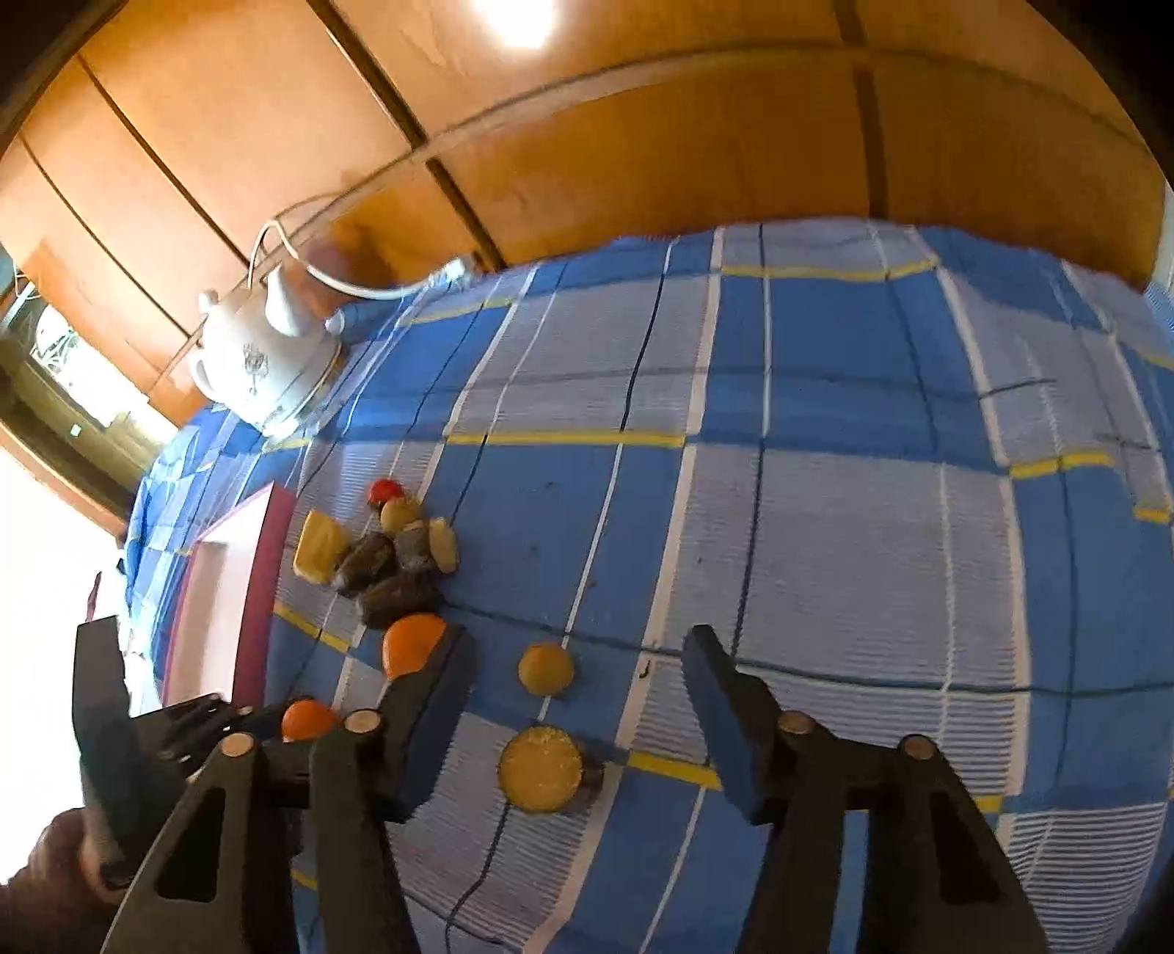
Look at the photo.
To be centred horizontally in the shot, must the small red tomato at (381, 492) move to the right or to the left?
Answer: Right.
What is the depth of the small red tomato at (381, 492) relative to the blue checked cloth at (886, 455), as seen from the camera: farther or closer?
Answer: Farther.
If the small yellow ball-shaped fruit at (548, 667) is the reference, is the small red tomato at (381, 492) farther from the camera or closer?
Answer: Farther.
